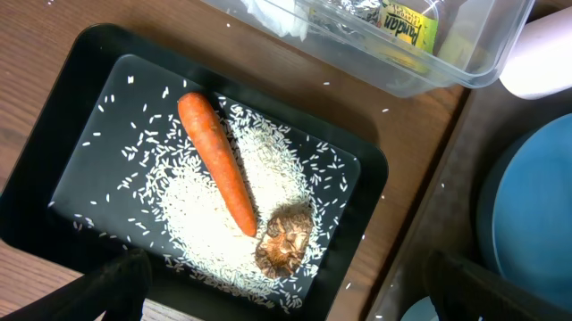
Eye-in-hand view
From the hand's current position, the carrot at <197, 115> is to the left.
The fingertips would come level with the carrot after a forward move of 161 mm.
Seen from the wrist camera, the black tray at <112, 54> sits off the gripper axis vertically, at 45 mm up.
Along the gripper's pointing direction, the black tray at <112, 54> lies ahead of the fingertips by 198 mm.
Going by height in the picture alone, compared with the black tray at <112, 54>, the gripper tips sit lower.
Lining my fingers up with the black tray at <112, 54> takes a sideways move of 155 mm left.
